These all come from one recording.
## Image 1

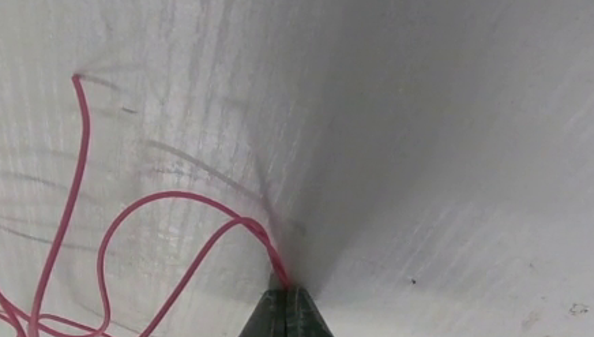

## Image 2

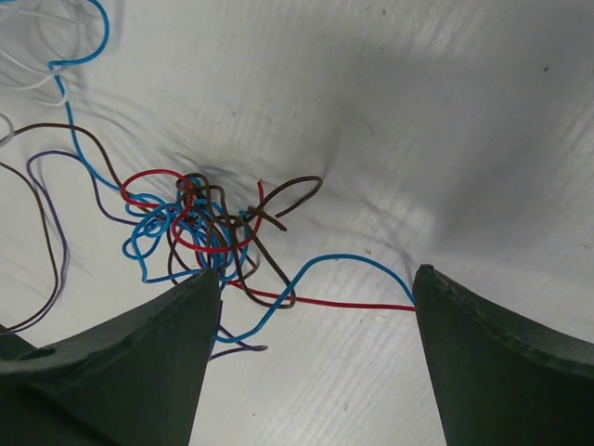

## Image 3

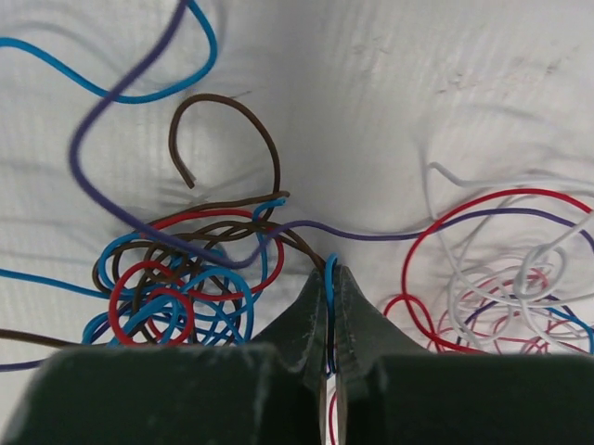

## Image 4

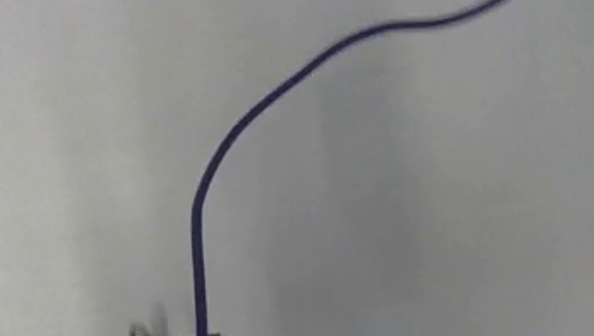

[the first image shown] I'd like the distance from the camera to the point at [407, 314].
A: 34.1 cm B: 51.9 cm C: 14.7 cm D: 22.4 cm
C
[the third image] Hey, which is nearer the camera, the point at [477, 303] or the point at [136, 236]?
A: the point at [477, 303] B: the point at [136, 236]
B
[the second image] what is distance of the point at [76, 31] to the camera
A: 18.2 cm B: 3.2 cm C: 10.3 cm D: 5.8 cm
A
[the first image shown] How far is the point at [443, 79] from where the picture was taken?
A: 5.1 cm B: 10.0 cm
B
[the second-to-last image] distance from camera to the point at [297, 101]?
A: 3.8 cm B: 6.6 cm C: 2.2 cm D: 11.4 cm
D
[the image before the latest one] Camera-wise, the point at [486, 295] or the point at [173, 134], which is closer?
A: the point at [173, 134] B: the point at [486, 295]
A
